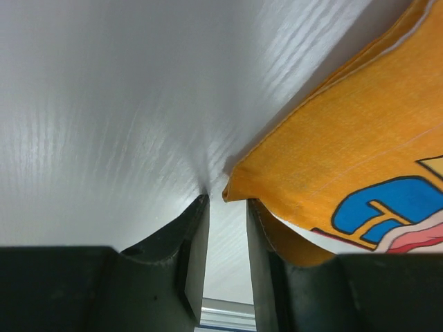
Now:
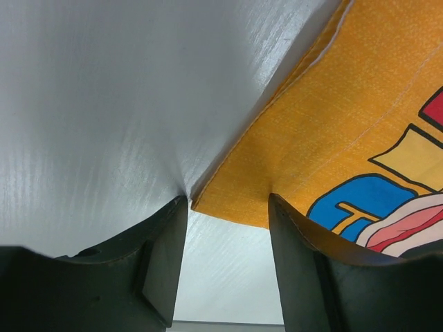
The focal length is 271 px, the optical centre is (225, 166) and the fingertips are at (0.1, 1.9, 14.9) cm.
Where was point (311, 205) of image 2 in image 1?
[341, 200]
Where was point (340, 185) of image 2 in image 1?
[378, 183]
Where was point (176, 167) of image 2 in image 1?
[203, 154]
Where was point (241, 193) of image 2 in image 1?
[270, 180]
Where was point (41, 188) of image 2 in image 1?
[64, 158]
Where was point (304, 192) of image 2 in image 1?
[337, 186]
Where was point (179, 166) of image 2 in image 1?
[206, 151]
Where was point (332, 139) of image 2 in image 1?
[382, 136]
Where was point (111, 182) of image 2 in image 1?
[135, 158]
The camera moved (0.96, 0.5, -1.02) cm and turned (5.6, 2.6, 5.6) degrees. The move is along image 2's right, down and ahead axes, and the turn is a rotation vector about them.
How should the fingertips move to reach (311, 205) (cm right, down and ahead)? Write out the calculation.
Match in image 1: (341, 200)
Lens distortion: small, but the parallax is too slight for a reliable depth
Depth by eye ≈ 16.3 cm
Right of the camera = (x - centre x) * depth / focal length = (311 - 225) * 16.3 / 271 = 5.2 cm
Down from the camera = (y - centre y) * depth / focal length = (205 - 166) * 16.3 / 271 = 2.3 cm
Offset = (right, down, depth) - fingertips = (5.2, 2.3, 16.3) - (0.1, 1.9, 14.9) = (5.1, 0.4, 1.4) cm
Between the fingers? no
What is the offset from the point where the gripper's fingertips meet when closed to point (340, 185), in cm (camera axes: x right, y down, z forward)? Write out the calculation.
Match in image 1: (378, 183)
Lens distortion: small
Without the rotation = (378, 183) rotated by (-5.6, -2.6, -5.6) degrees = (366, 195)
Disparity in x = 366 - 340 = 26 px
Pixels from centre = 366 - 225 = 141 px
Depth = (focal length * move right - pixels from centre * move ahead) / disparity = (271 * 0.96 - 141 * (-1.02)) / 26 = (260.16 - (-143.82)) / 26 = 403.98 / 26 = 15.5 cm
Right of the camera = (x - centre x) * depth / focal length = (340 - 225) * 15.5 / 271 = 6.6 cm
Down from the camera = (y - centre y) * depth / focal length = (185 - 166) * 15.5 / 271 = 1.1 cm
Offset = (right, down, depth) - fingertips = (6.6, 1.1, 15.5) - (0.1, 1.9, 14.9) = (6.5, -0.8, 0.6) cm
Between the fingers? no
